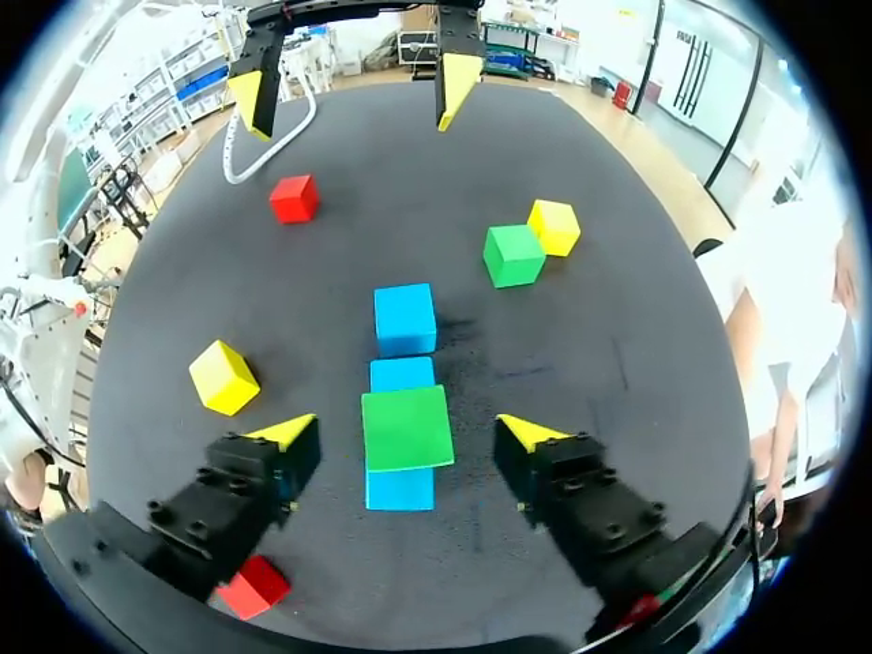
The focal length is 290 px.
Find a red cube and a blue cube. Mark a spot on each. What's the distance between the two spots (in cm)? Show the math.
Red cube: pixel (294, 200), depth ≈ 20.6 cm
Blue cube: pixel (403, 307), depth ≈ 15.0 cm
Gap in the image plane ≈ 12.8 cm
Depth gap = 20.6 − 15.0 = 5.6 cm
Straight-line distance = √(gap in the image plane² + depth gap²) = √(12.8² + 5.6²) = 14.0 cm
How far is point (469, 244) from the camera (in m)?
0.207
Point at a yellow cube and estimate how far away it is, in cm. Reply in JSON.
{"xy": [222, 378], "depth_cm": 13.2}
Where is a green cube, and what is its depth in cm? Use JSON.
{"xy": [512, 251], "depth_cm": 16.8}
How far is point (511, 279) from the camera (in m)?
0.182
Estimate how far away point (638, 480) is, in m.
0.122
